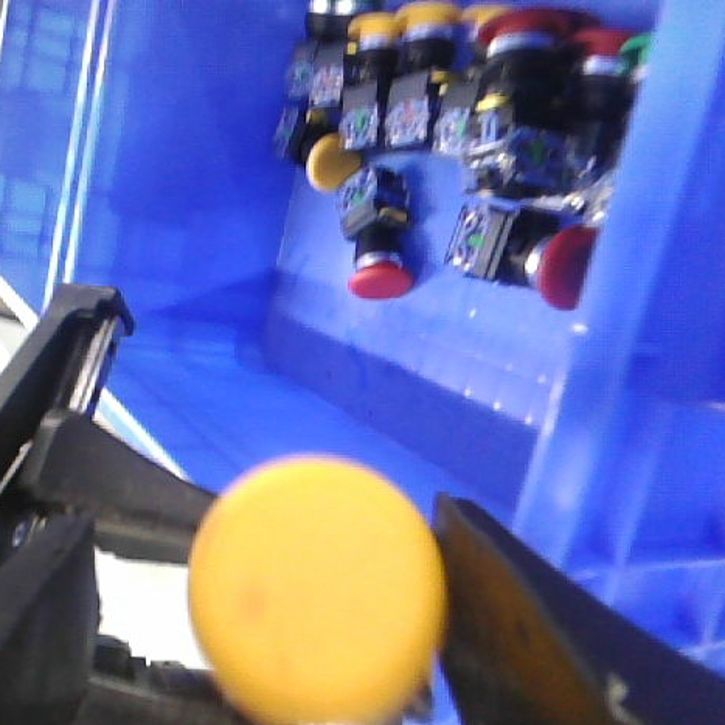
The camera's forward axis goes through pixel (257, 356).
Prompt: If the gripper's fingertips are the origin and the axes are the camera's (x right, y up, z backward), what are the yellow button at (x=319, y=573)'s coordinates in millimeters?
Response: (8, 2, 12)

